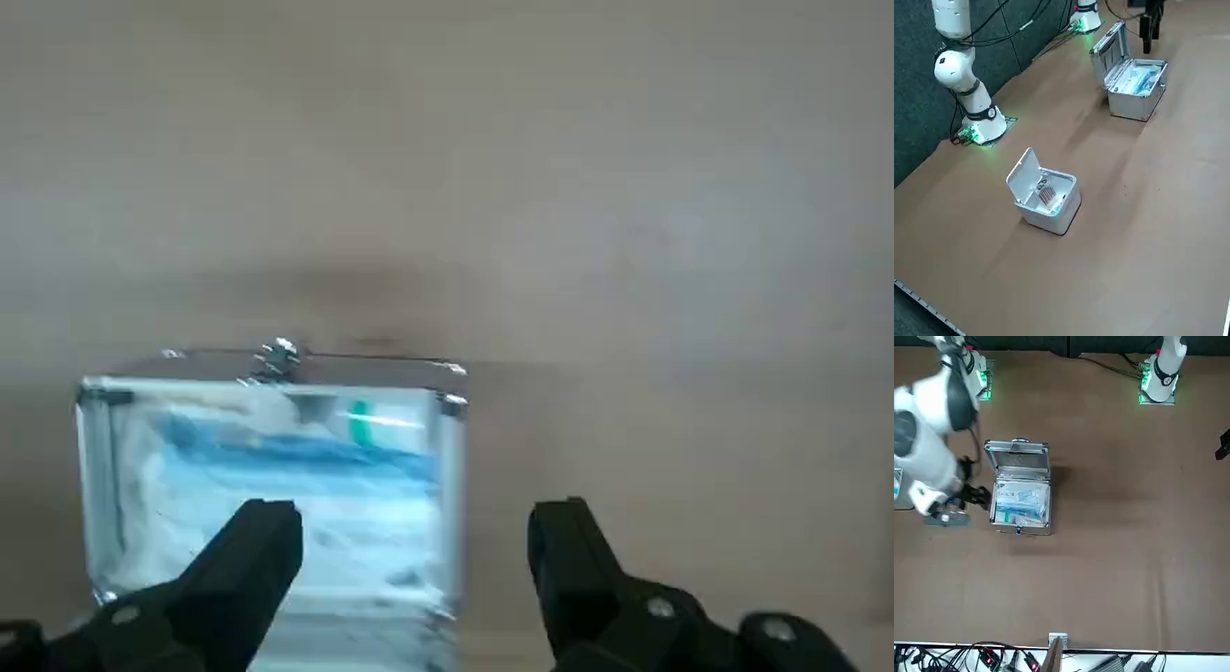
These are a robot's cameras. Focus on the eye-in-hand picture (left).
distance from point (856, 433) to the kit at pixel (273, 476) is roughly 47.5 cm
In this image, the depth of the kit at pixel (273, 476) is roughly 36.5 cm.
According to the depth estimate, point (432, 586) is 36.5 cm from the camera.
